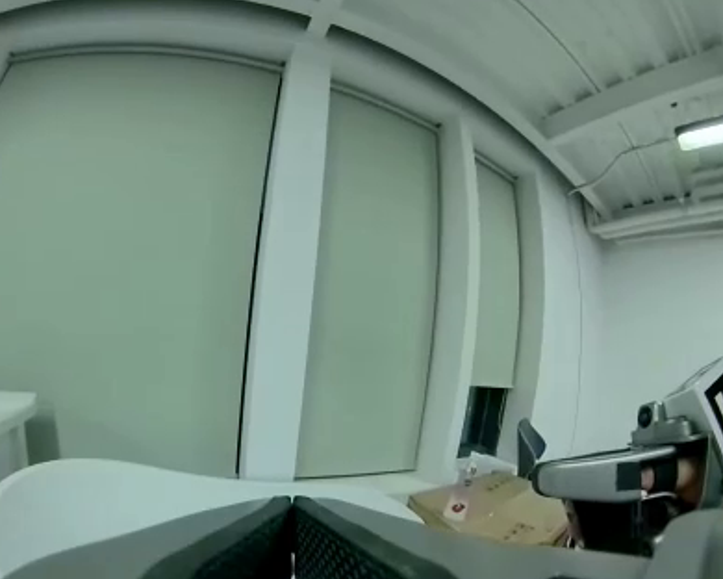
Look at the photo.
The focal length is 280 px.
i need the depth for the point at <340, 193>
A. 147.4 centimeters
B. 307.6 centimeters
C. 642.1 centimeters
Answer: A.
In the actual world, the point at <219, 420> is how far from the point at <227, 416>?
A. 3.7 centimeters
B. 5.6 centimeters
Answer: A.
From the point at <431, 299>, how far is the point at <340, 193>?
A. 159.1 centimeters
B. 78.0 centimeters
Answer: B.
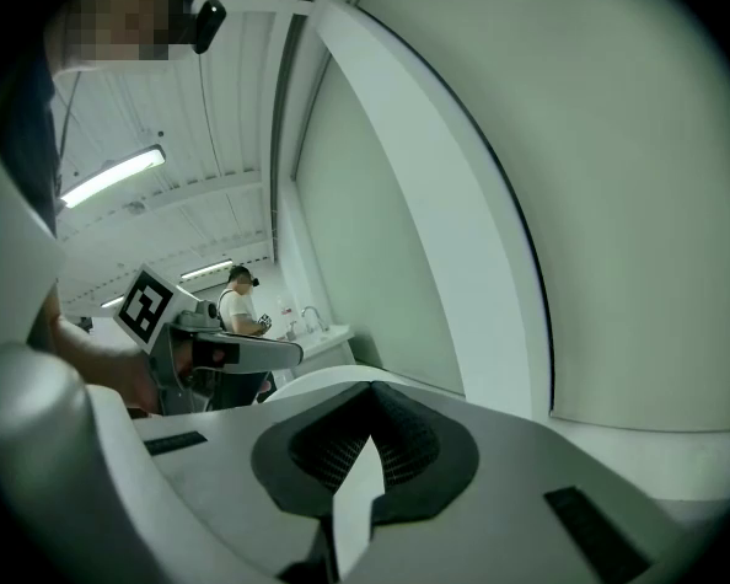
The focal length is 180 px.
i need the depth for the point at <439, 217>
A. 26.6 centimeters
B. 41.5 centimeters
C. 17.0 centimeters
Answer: B.
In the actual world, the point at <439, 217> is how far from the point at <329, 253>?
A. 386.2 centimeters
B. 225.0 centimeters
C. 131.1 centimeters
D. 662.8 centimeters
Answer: C.
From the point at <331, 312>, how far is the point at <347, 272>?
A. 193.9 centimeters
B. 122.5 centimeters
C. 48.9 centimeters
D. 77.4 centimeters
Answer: D.
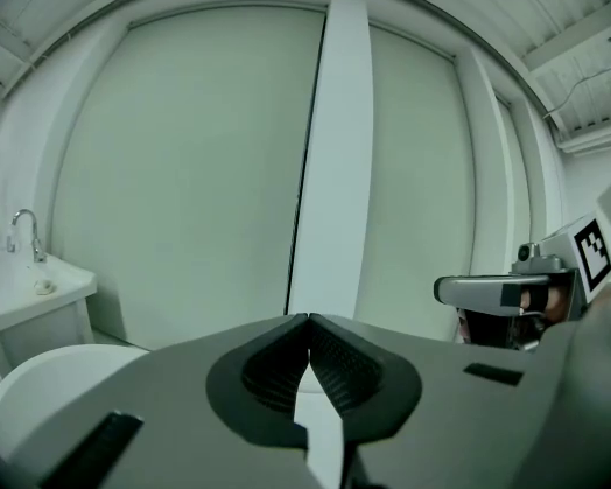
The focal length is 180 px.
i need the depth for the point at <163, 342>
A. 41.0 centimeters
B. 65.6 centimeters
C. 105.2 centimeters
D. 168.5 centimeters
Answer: B.
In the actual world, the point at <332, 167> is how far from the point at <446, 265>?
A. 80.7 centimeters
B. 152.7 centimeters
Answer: A.
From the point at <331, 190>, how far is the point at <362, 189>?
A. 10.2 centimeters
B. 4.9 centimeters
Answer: A.
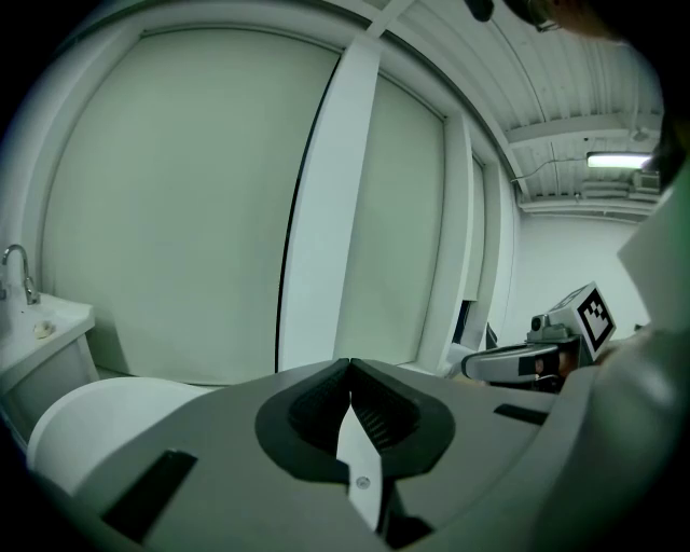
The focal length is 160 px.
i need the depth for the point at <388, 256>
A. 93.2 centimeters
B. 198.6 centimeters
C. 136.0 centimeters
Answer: A.
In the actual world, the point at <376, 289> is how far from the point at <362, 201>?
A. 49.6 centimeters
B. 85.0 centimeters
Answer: A.
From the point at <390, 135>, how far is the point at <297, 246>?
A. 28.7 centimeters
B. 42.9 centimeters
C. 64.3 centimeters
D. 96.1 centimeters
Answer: D.
